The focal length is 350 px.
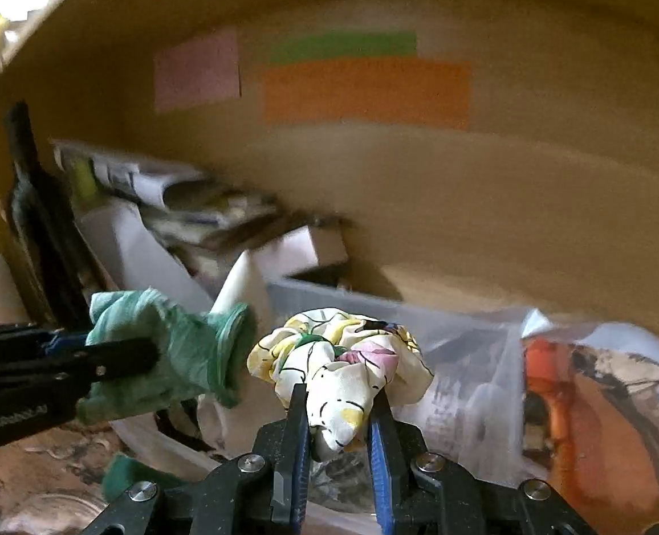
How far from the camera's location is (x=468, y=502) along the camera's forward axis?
2.20 inches

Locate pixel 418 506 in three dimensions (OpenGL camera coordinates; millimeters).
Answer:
(19, -50, -60)

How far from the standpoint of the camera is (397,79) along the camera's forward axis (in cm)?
27.6

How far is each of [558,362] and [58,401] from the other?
0.388 meters

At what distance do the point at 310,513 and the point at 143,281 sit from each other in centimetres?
26.3

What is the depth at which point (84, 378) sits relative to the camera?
0.123 meters

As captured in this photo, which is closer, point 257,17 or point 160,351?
point 160,351

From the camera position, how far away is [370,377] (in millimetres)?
111

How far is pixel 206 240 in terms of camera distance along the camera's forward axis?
29.2 cm

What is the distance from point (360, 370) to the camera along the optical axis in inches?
4.29

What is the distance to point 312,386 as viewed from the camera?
0.352 feet

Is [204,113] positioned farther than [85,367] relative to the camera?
Yes

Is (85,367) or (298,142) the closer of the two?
(85,367)

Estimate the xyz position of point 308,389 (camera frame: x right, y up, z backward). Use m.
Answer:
(-0.007, -0.039, -0.108)

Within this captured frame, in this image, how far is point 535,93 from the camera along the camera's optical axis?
0.745ft

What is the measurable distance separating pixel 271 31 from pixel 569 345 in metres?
0.441

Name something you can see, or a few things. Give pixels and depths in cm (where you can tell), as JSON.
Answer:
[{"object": "sock", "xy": [166, 352], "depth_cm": 16.7}, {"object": "dark bottle", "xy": [36, 219]}, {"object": "floral yellow-and-white scrunchie", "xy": [344, 361], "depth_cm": 11.9}]

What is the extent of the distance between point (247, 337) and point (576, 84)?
30.8 cm
